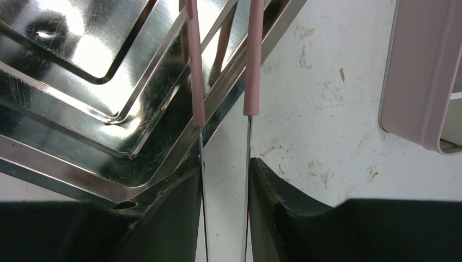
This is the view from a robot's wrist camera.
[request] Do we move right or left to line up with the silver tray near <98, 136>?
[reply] Left.
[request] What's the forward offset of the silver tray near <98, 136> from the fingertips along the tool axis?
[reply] 3.1cm.
